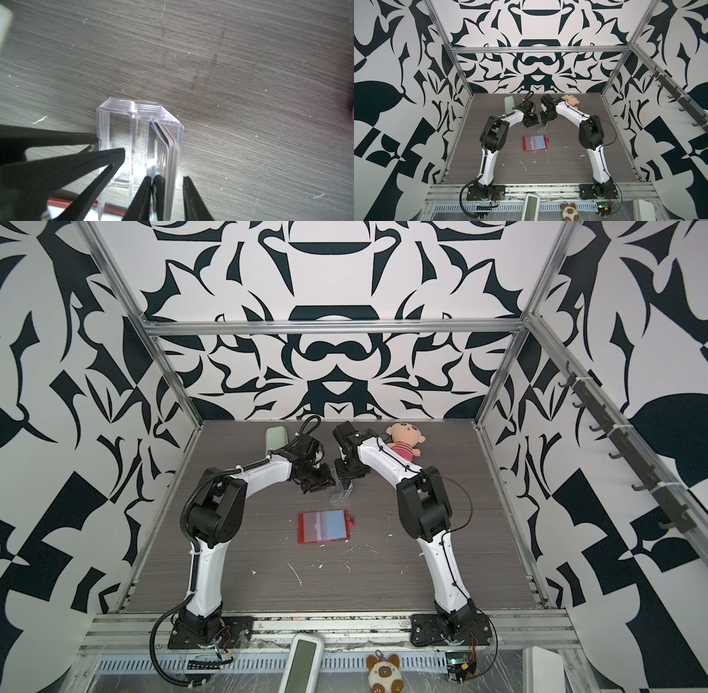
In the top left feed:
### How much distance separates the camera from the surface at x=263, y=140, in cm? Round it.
13 cm or so.

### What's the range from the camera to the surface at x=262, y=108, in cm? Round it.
Looks like 13 cm.

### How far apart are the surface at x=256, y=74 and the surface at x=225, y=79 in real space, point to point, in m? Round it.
Close to 0.03 m.

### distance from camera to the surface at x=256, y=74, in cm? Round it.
Estimated at 12 cm.

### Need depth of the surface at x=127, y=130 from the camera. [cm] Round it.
About 14 cm from the camera.

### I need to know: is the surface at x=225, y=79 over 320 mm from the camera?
nope

